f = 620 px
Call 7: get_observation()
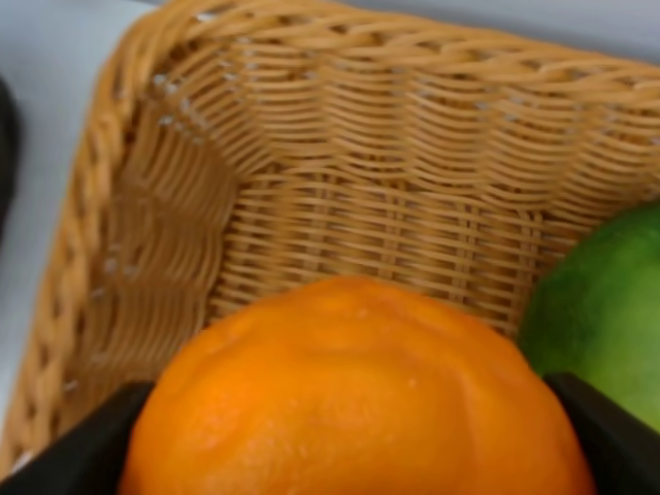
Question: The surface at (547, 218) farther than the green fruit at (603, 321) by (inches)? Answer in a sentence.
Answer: The distance from the camera to the surface at (547, 218) exceeds that to the green fruit at (603, 321) by 2.8 in.

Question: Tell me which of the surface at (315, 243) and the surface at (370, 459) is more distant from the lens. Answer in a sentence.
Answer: Of the two, the surface at (315, 243) and the surface at (370, 459), the farther is the surface at (315, 243).

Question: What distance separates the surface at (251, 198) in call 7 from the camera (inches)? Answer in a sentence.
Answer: The surface at (251, 198) in call 7 sits 10.0 in from the camera.

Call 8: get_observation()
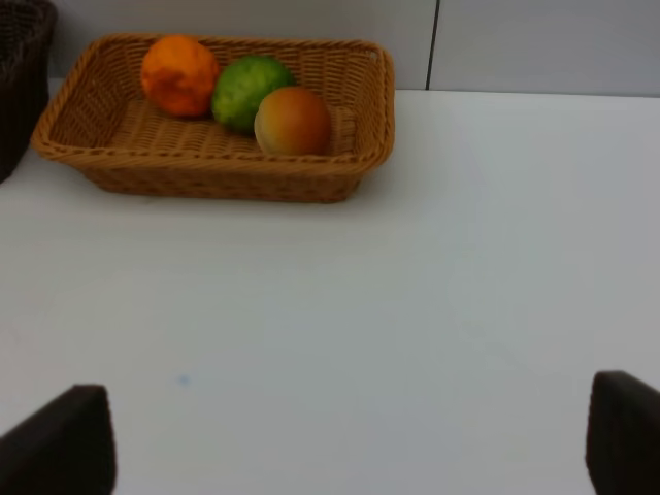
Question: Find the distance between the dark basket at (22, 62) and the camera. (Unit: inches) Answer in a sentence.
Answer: The dark basket at (22, 62) lies at roughly 21.2 in from the camera.

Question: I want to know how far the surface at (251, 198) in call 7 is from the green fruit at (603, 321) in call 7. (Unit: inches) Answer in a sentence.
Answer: The direct distance between the surface at (251, 198) in call 7 and the green fruit at (603, 321) in call 7 works out to 5.5 in.

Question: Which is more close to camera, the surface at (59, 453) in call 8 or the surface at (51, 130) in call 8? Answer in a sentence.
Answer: Looking at the surface at (59, 453) in call 8 and the surface at (51, 130) in call 8, what sits nearer the lens is the surface at (59, 453) in call 8.

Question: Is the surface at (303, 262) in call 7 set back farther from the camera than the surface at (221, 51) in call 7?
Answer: yes

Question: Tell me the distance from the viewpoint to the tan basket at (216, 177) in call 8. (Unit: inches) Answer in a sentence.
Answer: The tan basket at (216, 177) in call 8 has a depth from the camera of 20.6 in.

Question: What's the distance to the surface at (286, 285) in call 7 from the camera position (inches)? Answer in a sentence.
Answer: The surface at (286, 285) in call 7 has a depth from the camera of 9.7 in.

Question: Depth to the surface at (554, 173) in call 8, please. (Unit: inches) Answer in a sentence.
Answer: The z-distance from the camera to the surface at (554, 173) in call 8 is 23.1 in.

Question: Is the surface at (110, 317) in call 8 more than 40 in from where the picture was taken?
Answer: no

